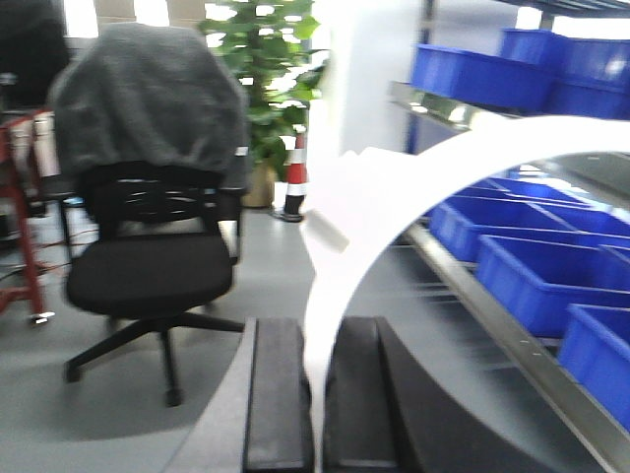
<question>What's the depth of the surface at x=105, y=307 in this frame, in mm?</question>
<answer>1430 mm</answer>
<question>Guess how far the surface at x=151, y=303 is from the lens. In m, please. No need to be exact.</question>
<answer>1.47 m</answer>
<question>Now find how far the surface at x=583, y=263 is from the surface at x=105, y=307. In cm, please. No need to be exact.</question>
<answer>156 cm</answer>
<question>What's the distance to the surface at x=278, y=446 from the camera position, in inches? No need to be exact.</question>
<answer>3 in</answer>
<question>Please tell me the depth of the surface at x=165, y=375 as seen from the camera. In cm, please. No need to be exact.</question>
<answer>148 cm</answer>
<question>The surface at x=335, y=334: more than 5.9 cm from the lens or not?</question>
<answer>yes</answer>
